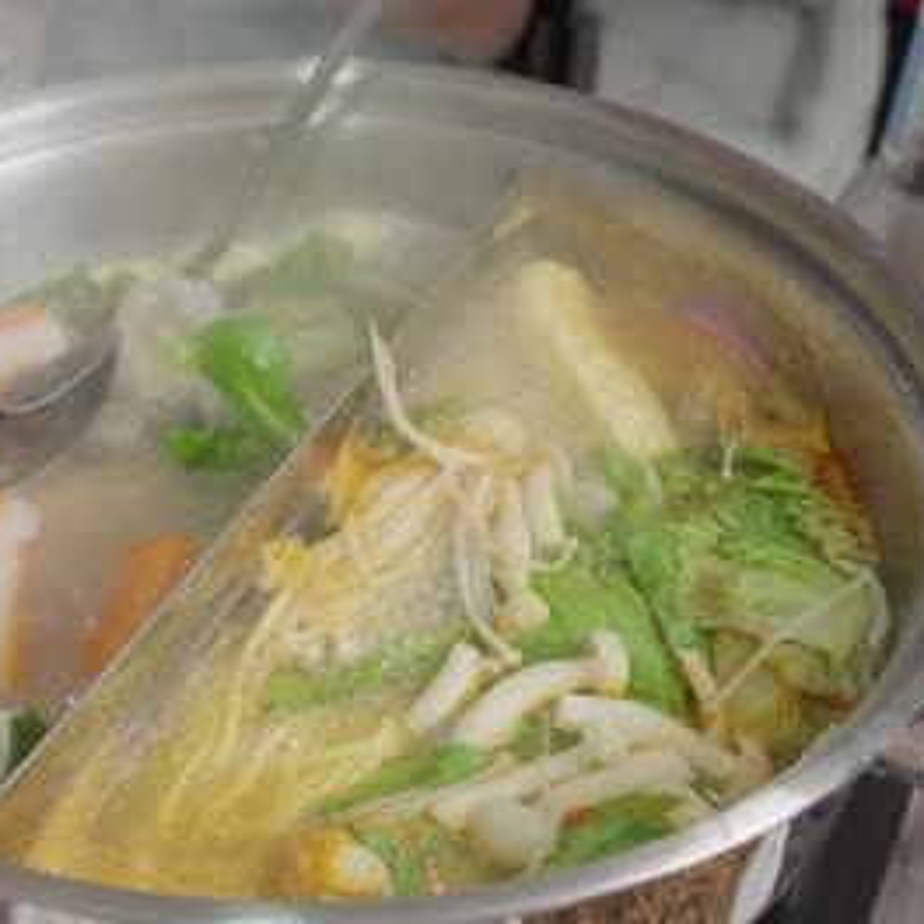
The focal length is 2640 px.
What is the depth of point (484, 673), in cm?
59.5
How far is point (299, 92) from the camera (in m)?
0.670
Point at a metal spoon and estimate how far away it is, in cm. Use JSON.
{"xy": [15, 421], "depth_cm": 63.6}
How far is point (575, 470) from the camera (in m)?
0.648
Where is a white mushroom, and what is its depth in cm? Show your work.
Position in the image: (652, 733)
Opposite edges: (561, 698), (747, 771)
Apparent size = √((747 - 561)² + (771 - 698)²) = 200 px
True size ≈ 4.3 cm
Distance from the camera = focal length · true size / apparent size = 2640 · 4.3 / 200 = 56.8 cm
